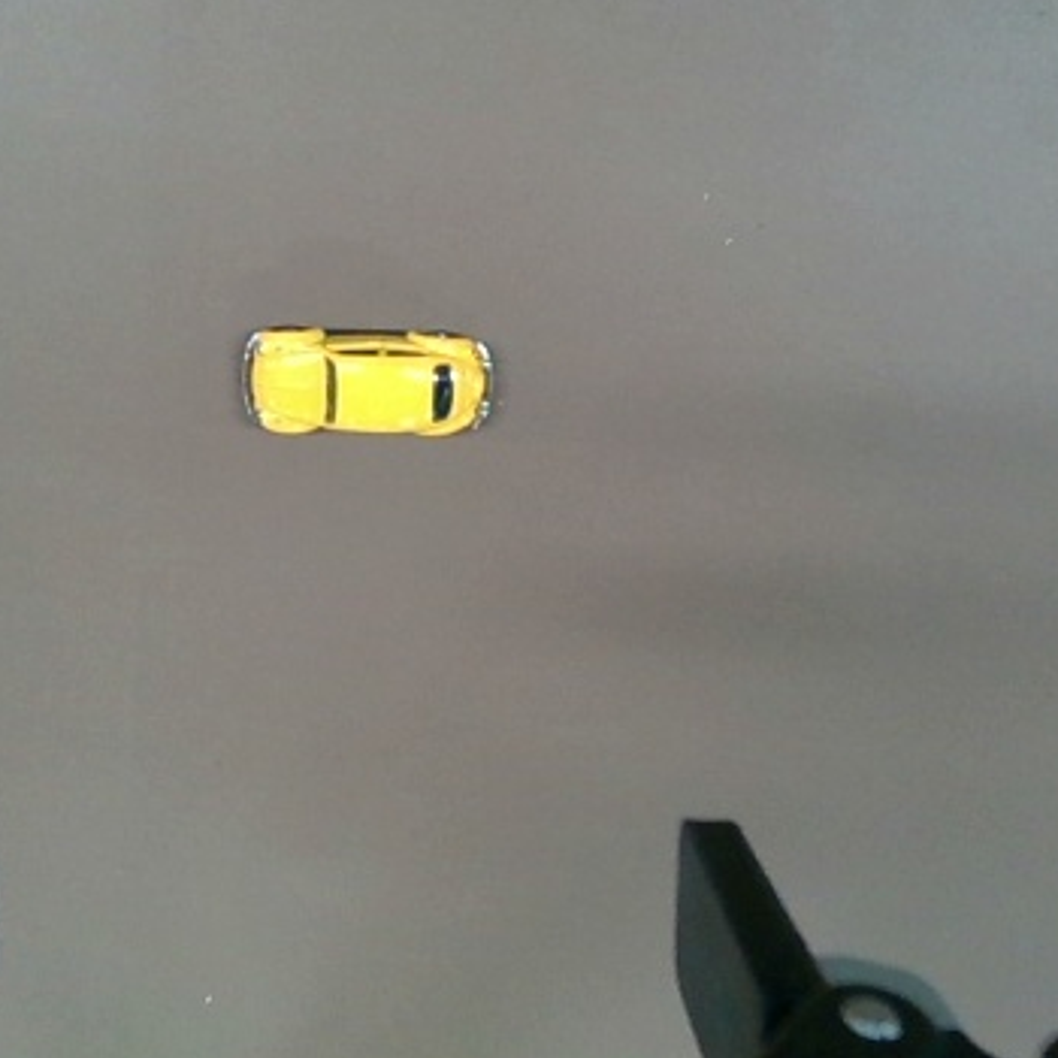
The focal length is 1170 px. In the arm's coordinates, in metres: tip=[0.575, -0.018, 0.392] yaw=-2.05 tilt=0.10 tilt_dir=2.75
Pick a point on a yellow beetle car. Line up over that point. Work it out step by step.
Yellow beetle car: at (358, 382)
Going straight down, the gripper lands at: (380, 382)
Gap right in the image ≈ -0.010 m
Gap up in the image ≈ 0.000 m
Image right, in the arm's axes = (cos(yaw), sin(yaw)) = (cos(-2.05), sin(-2.05)) = (-0.461, -0.887)
Image up, in the arm's axes = (-sin(yaw), cos(yaw)) = (0.887, -0.461)
Move = gap right · image right + gap up · image up = -0.010 · (-0.461, -0.887) + 0.000 · (0.887, -0.461) = (0.005, 0.009) m
Target = tip + move = (0.575, -0.018) + (0.005, 0.009) = (0.580, -0.009) m
Distance to move = √(0.005² + 0.009²) = 0.010 m
Lined up already (within 0.02 m)? 0.010 < 0.02, so yes
